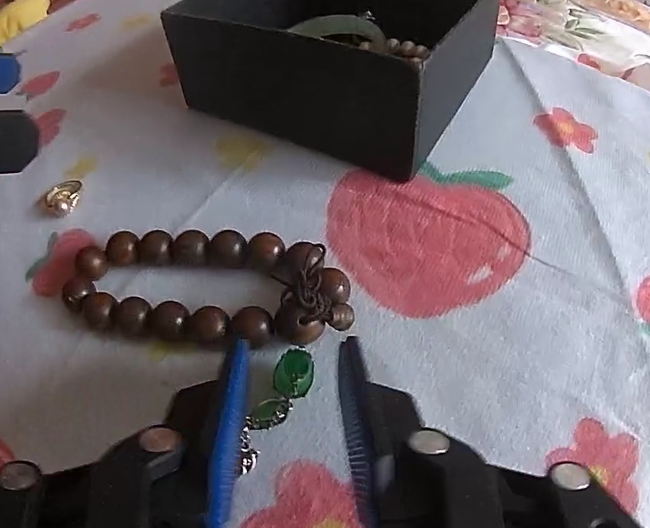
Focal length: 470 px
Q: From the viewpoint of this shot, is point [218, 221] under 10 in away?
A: yes
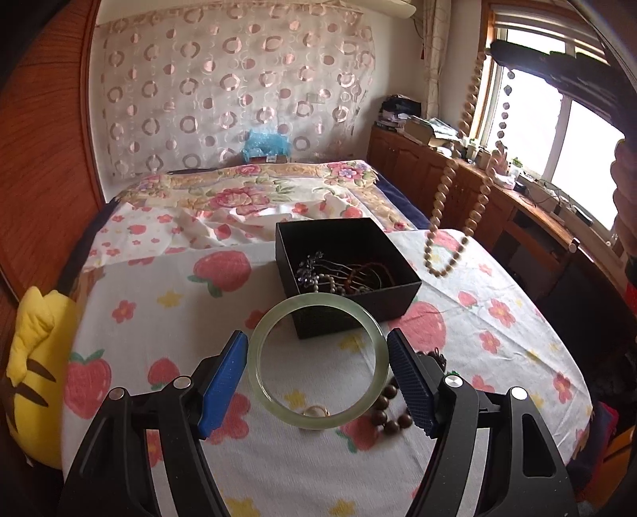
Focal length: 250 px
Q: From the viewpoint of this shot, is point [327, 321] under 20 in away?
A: yes
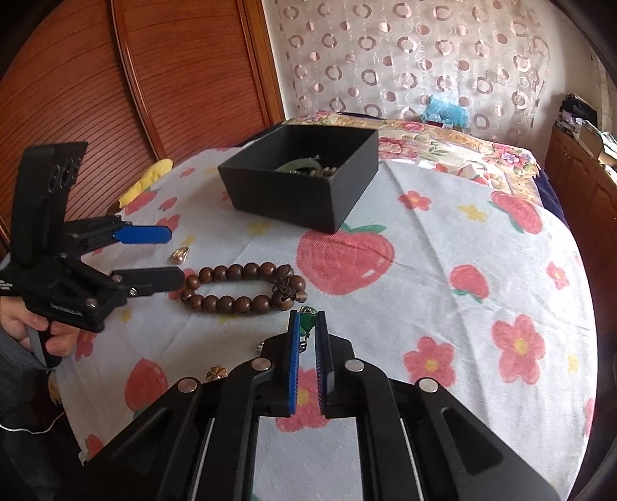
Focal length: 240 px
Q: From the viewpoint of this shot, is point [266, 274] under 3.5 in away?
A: no
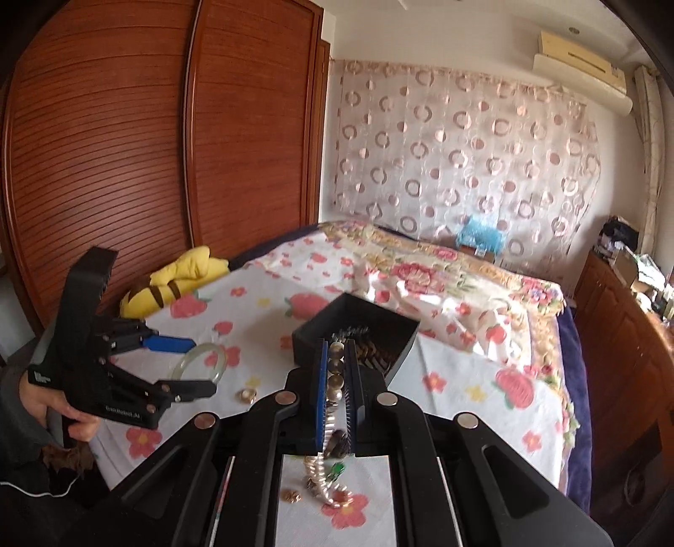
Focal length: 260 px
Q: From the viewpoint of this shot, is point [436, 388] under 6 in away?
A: no
